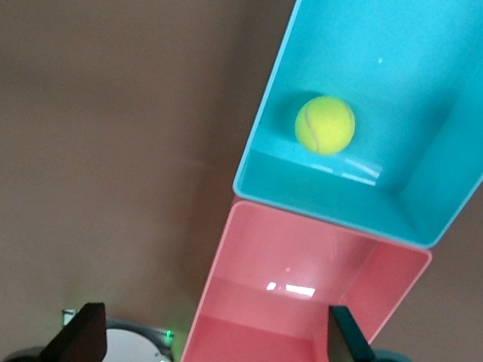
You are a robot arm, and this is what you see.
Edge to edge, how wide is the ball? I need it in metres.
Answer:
0.06 meters
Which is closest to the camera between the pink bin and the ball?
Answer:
The ball
